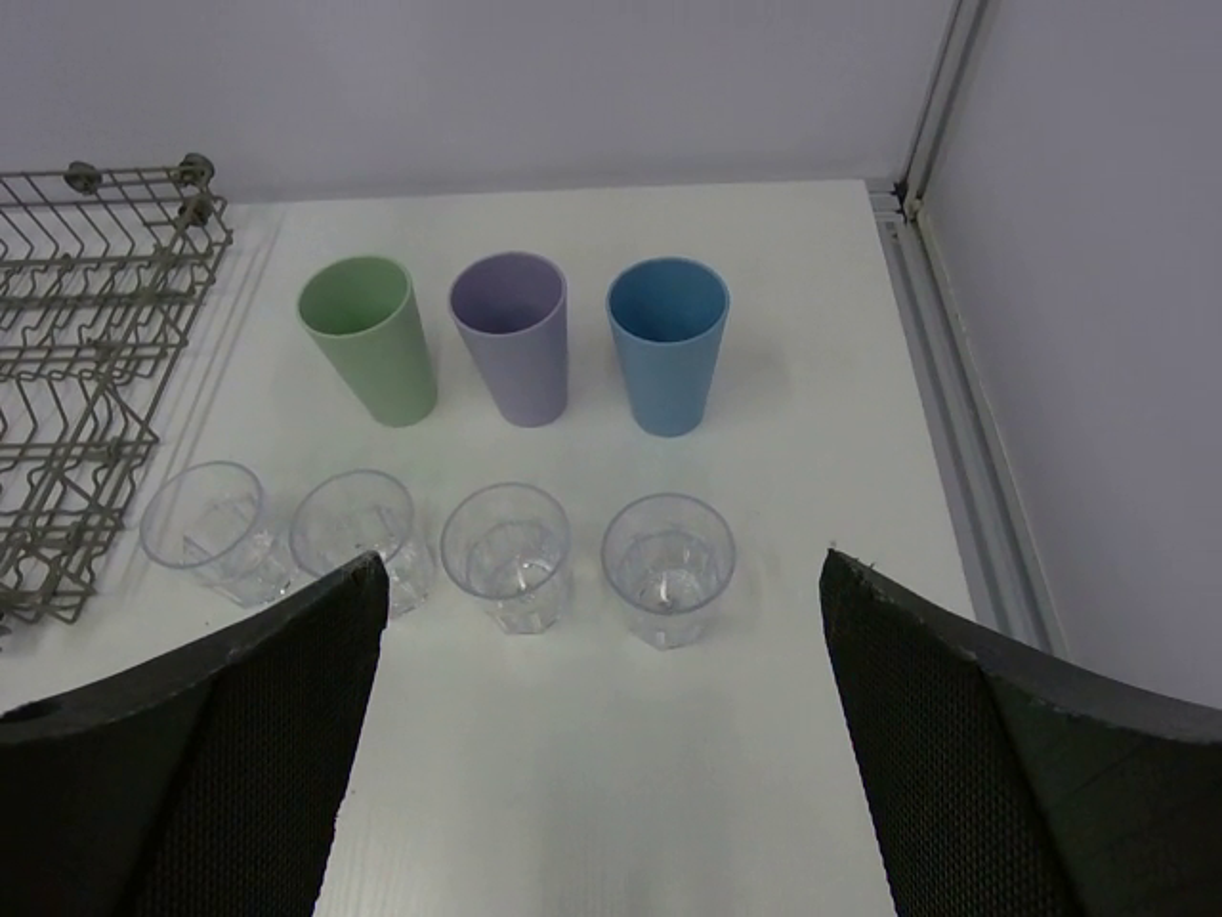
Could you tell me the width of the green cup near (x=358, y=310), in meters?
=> Somewhere near 0.073 m.
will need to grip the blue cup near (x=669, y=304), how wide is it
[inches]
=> roughly 2.8 in
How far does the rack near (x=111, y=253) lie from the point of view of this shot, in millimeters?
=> 793 mm, roughly.
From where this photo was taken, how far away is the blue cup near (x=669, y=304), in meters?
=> I'd say 0.573 m.
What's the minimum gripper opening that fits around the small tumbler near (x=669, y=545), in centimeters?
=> Roughly 9.1 cm.
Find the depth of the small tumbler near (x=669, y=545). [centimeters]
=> Approximately 54.8 cm.
